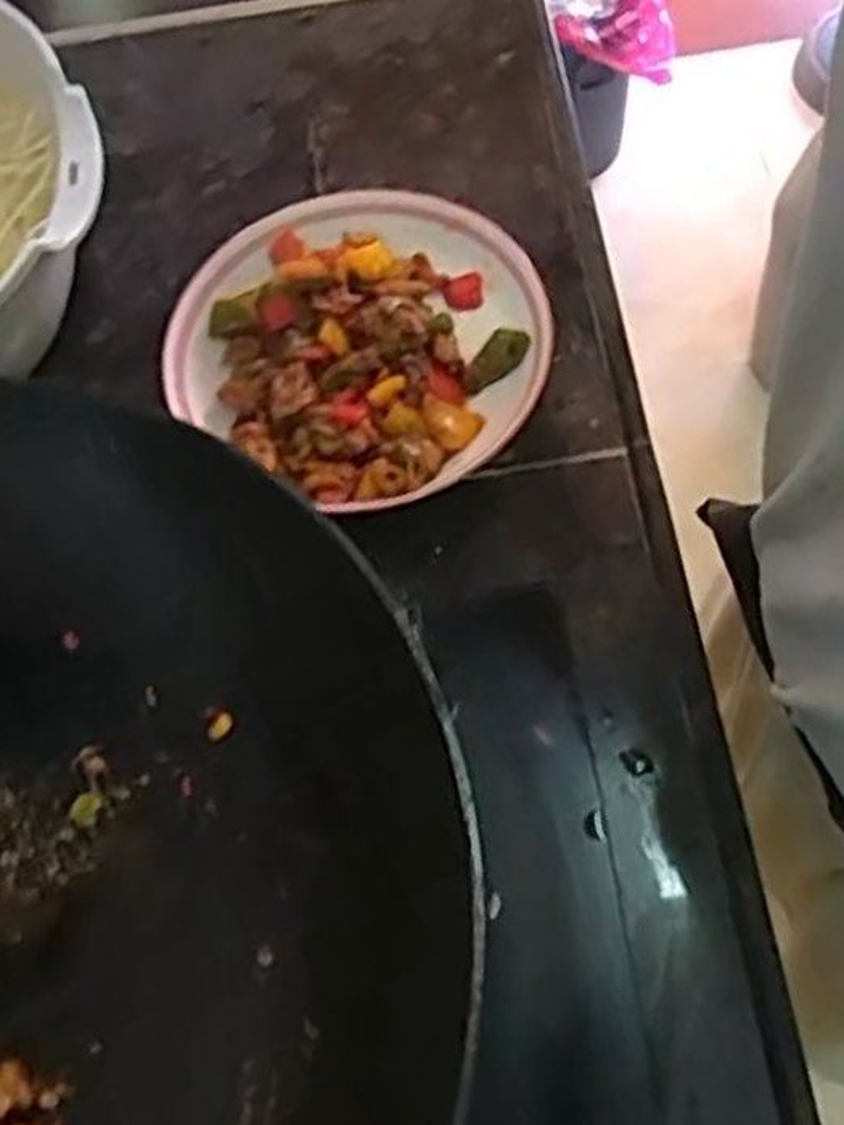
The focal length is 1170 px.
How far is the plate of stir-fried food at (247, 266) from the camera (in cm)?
63.3
